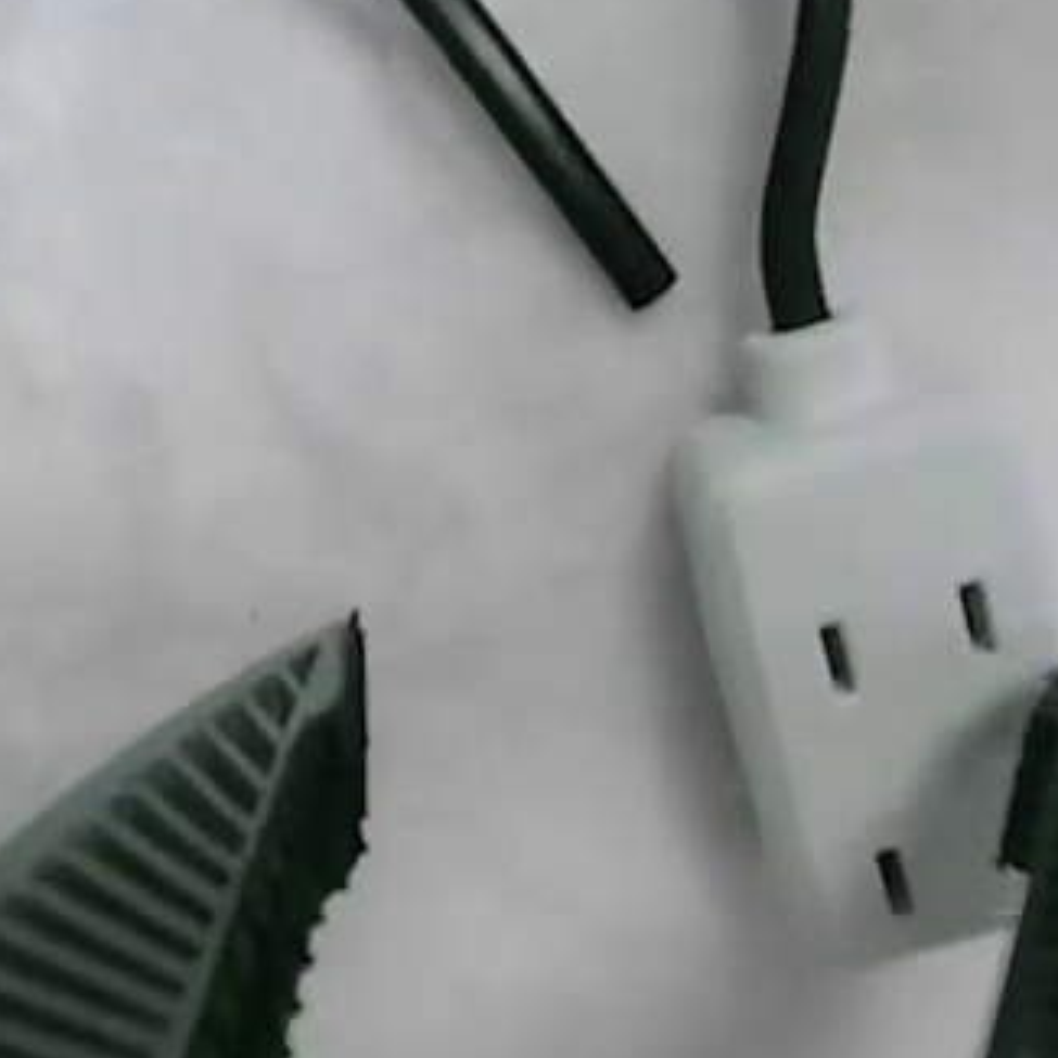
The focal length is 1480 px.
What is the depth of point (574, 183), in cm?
11.3
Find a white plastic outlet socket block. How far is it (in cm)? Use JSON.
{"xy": [857, 515], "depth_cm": 12.2}
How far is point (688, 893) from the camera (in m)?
0.140
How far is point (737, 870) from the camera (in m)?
0.140
